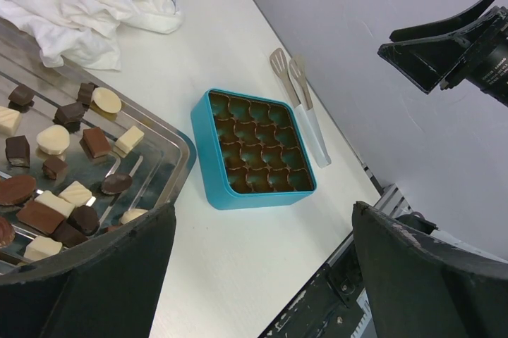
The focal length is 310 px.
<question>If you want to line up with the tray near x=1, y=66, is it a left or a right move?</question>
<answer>left</answer>
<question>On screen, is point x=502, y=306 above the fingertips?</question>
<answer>no</answer>
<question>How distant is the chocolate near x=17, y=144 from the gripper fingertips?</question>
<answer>12.2 inches</answer>
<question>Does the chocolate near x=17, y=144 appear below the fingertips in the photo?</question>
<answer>no</answer>
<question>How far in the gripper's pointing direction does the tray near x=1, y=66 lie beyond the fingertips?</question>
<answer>9.7 inches</answer>
